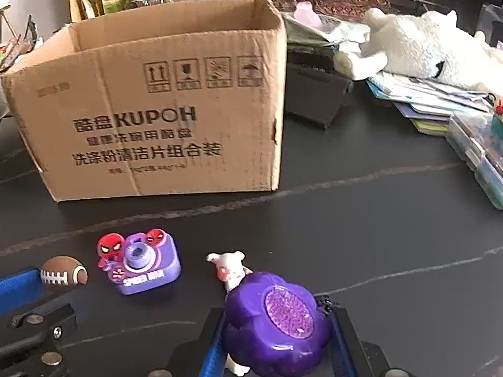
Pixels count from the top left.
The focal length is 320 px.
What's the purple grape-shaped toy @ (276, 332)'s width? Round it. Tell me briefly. 0.03 metres
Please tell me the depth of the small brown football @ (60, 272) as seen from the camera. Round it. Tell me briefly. 0.13 metres or so.
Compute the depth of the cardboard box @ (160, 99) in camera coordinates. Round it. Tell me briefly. About 0.21 metres.
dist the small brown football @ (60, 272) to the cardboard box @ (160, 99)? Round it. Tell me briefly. Looks like 0.14 metres.
